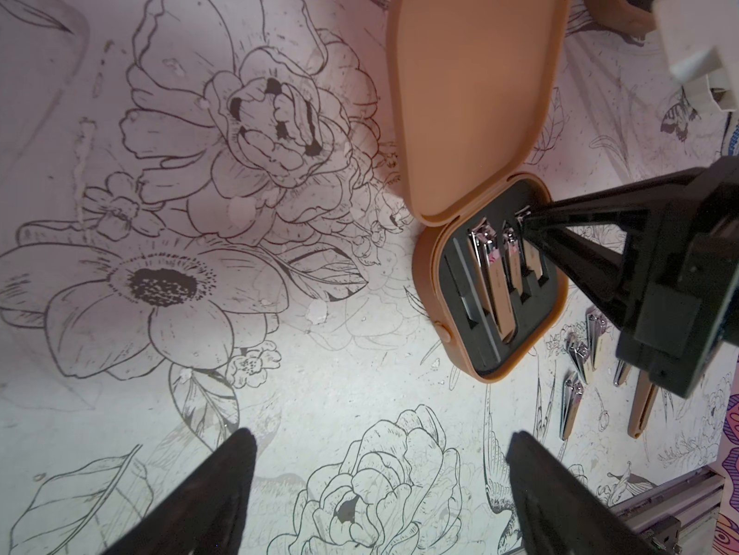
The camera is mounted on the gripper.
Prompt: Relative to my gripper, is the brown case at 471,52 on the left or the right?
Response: Right

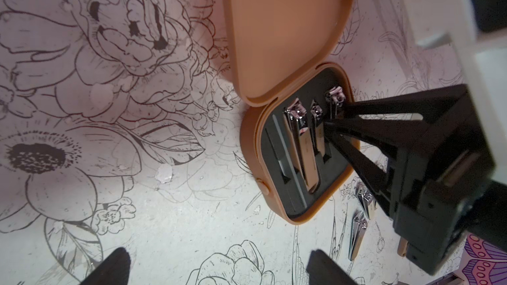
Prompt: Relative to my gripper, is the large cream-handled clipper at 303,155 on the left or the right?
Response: Right

